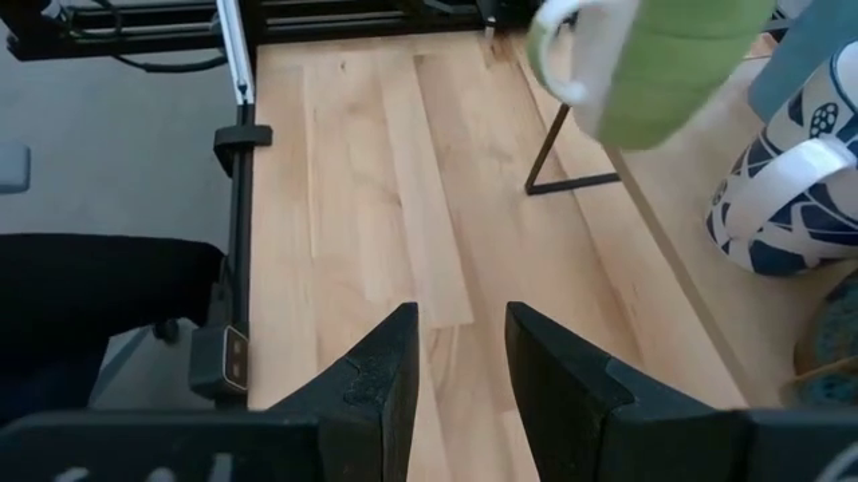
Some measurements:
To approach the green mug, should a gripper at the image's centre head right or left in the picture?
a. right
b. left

a. right

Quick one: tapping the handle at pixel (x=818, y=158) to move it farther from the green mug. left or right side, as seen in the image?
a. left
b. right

a. left

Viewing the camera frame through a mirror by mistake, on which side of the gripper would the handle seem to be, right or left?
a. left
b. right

a. left

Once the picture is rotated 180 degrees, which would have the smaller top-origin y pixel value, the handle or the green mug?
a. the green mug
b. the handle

b. the handle

